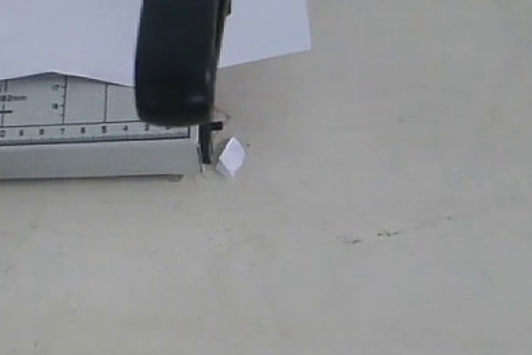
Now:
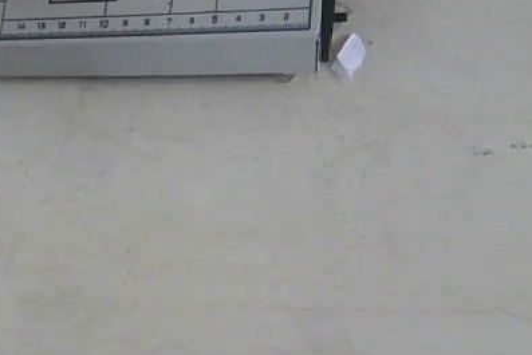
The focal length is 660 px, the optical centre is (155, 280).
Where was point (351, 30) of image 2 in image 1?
[230, 134]
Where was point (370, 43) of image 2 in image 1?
[248, 145]
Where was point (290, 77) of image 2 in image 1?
[179, 177]
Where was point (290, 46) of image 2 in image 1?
[174, 151]
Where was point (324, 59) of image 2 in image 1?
[207, 162]
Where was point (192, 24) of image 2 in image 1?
[83, 134]
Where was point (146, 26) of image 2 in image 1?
[41, 135]
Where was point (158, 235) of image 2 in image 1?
[63, 328]
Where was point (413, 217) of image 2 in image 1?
[297, 302]
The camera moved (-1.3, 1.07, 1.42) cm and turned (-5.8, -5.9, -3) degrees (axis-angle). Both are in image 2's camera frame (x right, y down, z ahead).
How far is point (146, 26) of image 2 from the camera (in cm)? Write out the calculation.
Match in image 1: (41, 135)
Lens distortion: small
Corrected for the turn = (41, 135) rotated by (5.8, 5.9, 3) degrees = (117, 61)
Disparity in y = 61 - 26 = 35 px
Pixels from centre = 61 - 280 = -219 px
Depth = (focal length * move down - pixels from centre * move ahead) / disparity = (660 * 1.07 - (-219) * 1.42) / 35 = (706.2 - (-310.98)) / 35 = 1017.18 / 35 = 29.1 cm
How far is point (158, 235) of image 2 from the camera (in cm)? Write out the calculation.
Match in image 1: (63, 328)
Lens distortion: small
Corrected for the turn = (63, 328) rotated by (5.8, 5.9, 3) degrees = (131, 258)
Disparity in x = 131 - 158 = -27 px
Pixels from centre = 131 - 155 = -24 px
Depth = (focal length * move right - pixels from centre * move ahead) / disparity = (660 * (-1.3) - (-24) * 1.42) / (-27) = (-858 - (-34.08)) / (-27) = -823.92 / (-27) = 30.5 cm
